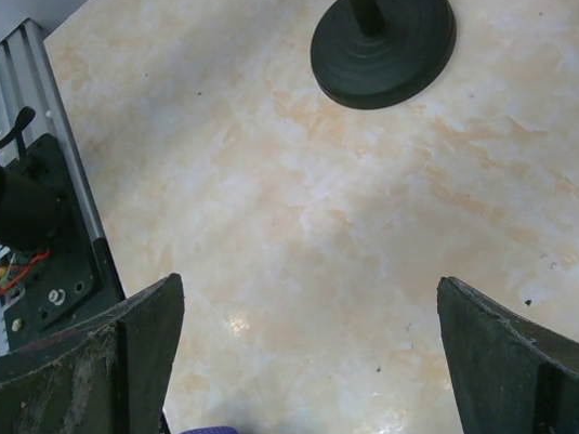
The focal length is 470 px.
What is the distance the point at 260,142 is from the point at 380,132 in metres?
0.099

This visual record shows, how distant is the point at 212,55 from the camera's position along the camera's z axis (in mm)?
434

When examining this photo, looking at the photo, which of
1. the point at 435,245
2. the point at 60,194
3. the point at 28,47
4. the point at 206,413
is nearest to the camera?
the point at 435,245

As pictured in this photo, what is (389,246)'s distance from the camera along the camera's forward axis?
0.298 m

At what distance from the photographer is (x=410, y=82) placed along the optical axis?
0.319 meters

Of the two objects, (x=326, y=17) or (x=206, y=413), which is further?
(x=326, y=17)

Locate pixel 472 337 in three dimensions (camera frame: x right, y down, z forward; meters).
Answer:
(0.045, 0.030, 0.112)

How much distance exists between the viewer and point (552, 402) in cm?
7.4

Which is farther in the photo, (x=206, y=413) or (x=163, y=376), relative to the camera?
(x=206, y=413)

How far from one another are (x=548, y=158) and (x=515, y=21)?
4.17 inches

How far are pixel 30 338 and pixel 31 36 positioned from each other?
0.383 m

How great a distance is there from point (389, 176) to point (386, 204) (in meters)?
0.020

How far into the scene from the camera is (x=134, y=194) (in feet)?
1.374

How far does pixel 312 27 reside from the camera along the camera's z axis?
39.1 cm

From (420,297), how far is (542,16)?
20.5 centimetres

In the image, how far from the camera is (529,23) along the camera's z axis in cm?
30.4

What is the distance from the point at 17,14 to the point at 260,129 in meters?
0.421

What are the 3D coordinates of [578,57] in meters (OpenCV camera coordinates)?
(0.182, -0.100, 0.281)

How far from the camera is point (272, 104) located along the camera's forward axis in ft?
1.253

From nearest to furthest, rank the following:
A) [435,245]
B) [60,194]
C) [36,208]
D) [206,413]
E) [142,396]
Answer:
[142,396], [435,245], [206,413], [36,208], [60,194]

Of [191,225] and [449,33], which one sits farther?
[191,225]

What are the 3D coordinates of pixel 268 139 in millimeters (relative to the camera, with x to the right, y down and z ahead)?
(-16, -61, 371)

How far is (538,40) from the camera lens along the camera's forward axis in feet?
0.975
